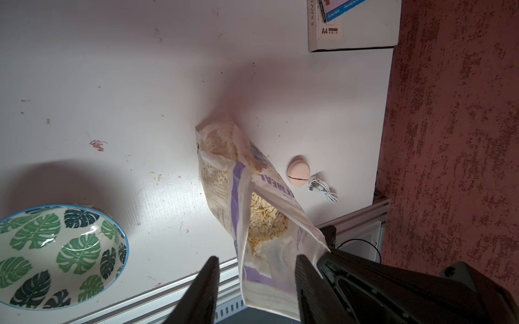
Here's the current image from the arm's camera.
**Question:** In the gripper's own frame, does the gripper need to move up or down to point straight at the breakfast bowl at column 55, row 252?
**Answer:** Down.

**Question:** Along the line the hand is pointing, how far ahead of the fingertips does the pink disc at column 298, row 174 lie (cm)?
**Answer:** About 24.2 cm.

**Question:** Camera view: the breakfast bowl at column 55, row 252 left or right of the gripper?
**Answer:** Left.

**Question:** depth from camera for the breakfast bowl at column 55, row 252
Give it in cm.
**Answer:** About 22.9 cm.

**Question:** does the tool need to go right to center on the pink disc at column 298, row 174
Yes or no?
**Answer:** Yes.

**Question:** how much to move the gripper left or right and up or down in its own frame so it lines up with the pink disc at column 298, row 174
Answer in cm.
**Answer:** 8.0 cm right, then 9.3 cm down.

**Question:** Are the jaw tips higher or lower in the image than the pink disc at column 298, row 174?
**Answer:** Lower.

